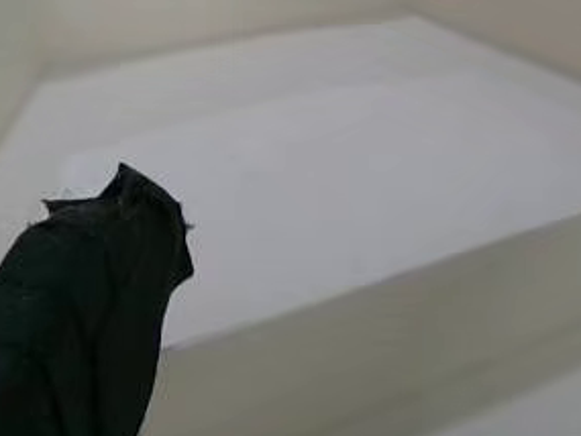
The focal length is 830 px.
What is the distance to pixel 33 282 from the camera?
7.4 cm

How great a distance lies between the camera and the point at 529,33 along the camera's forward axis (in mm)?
217

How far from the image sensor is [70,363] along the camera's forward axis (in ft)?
0.240

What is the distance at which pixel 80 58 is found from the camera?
7.98 inches

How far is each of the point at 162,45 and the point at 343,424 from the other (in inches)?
4.43

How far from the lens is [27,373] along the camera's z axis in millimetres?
66

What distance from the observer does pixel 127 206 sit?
93 millimetres

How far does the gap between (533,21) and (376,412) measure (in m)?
0.125

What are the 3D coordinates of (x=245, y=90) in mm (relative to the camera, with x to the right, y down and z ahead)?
(-11, -31, 199)

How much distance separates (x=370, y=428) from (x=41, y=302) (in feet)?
0.257

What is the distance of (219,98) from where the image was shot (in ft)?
0.645

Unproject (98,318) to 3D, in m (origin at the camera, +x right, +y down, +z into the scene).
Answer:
(-0.017, 0.009, 0.078)

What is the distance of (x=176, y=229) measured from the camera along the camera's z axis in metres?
0.104

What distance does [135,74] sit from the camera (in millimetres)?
200

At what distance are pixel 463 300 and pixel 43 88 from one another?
0.112 metres

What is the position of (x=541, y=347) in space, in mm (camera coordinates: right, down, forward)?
(45, 23, 147)

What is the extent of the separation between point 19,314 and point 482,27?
181 mm
